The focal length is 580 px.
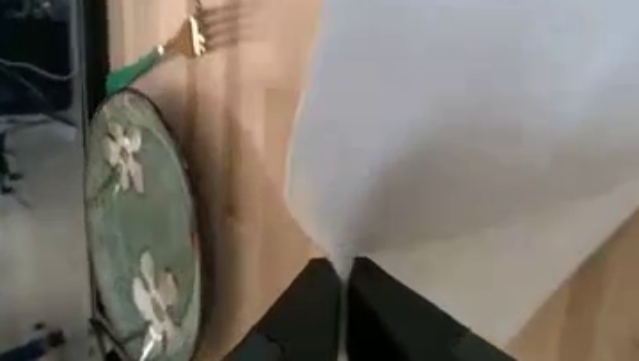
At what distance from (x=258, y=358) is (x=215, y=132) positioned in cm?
30.3

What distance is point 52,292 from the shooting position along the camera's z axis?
12.884ft

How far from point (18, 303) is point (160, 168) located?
4.685 metres

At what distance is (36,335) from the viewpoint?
14.058ft

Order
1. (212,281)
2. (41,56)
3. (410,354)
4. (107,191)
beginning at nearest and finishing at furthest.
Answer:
(410,354) → (212,281) → (107,191) → (41,56)

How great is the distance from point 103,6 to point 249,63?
224 millimetres

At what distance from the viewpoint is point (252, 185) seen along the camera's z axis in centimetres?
33.4

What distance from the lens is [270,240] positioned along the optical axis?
326 millimetres

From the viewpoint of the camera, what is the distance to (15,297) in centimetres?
440.5

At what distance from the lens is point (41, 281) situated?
4029mm

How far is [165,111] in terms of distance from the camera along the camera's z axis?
411 mm

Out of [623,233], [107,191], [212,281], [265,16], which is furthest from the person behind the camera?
[107,191]

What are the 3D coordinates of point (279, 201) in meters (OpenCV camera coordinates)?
(-0.023, 0.012, 0.315)

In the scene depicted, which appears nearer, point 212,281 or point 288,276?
point 288,276

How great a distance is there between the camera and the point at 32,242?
13.422 ft

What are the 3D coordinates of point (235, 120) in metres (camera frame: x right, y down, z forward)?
(-0.051, -0.036, 0.342)

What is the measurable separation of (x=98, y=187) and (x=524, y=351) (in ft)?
1.281

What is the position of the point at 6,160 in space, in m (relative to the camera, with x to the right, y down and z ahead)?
(-2.506, -0.157, 4.385)

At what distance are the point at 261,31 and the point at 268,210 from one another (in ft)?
0.325

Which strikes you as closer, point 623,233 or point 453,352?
point 453,352

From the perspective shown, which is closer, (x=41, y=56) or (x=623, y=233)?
(x=623, y=233)

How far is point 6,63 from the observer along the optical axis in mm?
3244

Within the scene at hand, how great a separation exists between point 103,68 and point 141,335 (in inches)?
9.04
